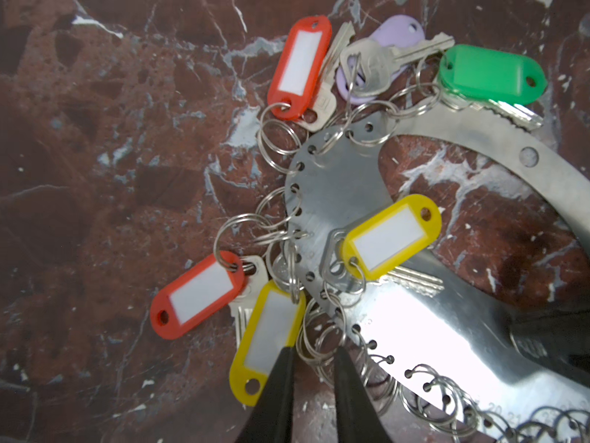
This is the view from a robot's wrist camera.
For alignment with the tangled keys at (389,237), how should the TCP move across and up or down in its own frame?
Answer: right 3.4cm, up 3.3cm
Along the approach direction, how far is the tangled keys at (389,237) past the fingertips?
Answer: around 3.1cm
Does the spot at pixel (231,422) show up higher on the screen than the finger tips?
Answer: no
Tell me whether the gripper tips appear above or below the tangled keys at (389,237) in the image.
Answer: below
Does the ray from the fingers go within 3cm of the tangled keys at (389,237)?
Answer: no
